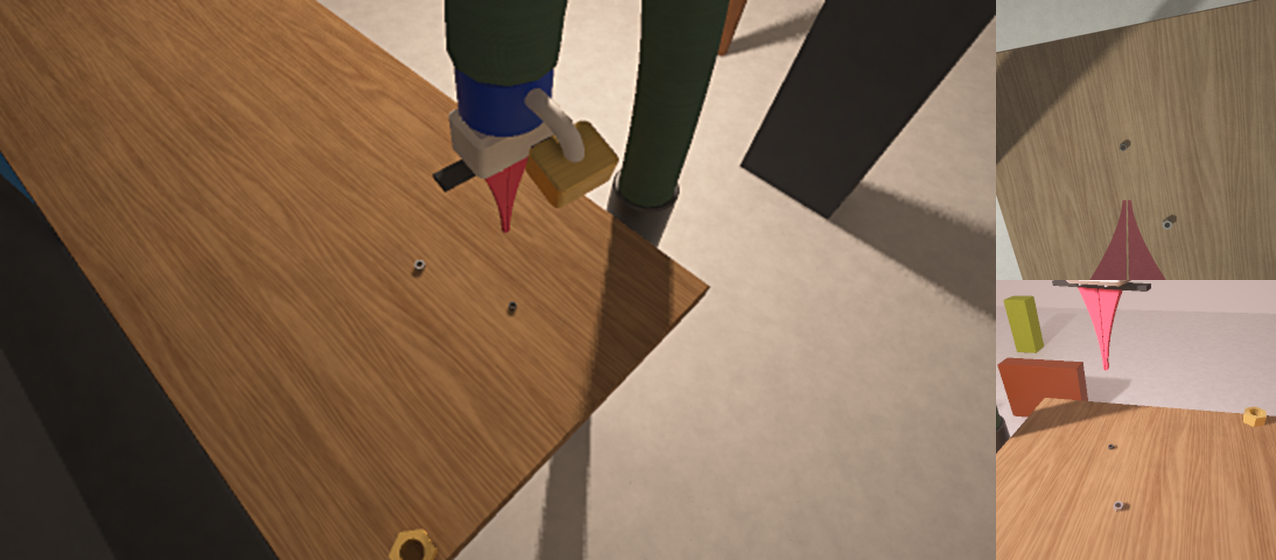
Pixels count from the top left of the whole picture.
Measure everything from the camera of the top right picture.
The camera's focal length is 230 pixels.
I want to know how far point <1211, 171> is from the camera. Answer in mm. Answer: 325 millimeters
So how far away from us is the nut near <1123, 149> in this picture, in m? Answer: 0.310 meters
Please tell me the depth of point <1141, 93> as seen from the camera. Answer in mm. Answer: 300 millimeters
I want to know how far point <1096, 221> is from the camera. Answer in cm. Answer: 33.4 centimeters
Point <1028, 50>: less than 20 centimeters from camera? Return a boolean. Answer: false
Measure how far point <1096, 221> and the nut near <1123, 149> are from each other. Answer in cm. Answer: 11.8 centimeters
